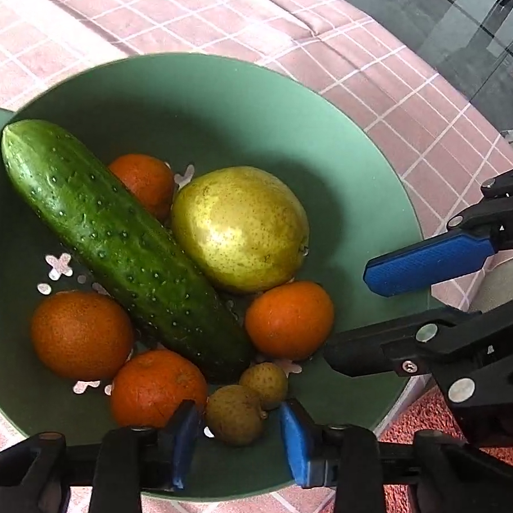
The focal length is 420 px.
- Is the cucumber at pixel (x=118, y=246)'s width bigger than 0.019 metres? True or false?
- True
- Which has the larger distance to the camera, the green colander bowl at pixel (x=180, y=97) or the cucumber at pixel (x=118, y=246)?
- The green colander bowl
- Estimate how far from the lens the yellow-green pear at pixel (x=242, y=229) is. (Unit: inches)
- 7.1 inches
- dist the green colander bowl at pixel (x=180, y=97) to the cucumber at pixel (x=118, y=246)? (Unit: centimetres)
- 9.4 centimetres
